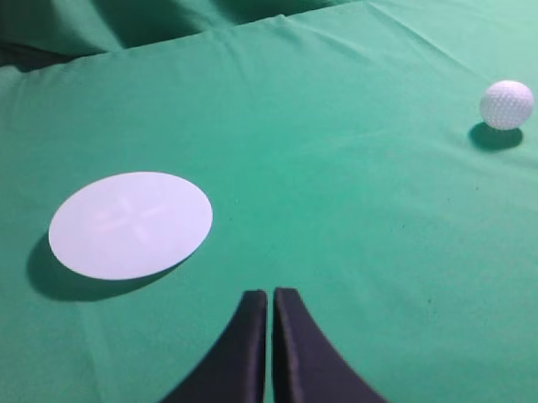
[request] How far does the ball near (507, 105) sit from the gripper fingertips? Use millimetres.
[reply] Looks like 331 millimetres.
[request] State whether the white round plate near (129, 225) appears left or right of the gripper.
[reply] Left, no doubt.
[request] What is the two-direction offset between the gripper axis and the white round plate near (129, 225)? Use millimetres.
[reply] It's 105 millimetres to the left and 64 millimetres down.
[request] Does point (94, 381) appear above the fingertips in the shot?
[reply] No.
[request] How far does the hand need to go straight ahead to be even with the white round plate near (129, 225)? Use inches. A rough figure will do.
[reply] 8 inches ahead.
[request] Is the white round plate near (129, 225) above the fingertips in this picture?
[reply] Yes.
